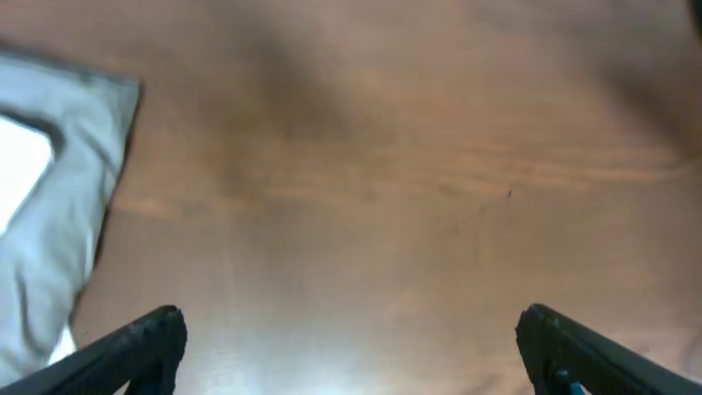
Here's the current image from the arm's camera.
If I wanted my jaws lined up with the white T-shirt @ (60, 209), how far would I slide sideways? Reply in plain English.
Looks like 205 mm to the left.

How far does the arm still need to advance before the fingertips are even with the white T-shirt @ (60, 209)? Reply in plain English.
It's 147 mm.

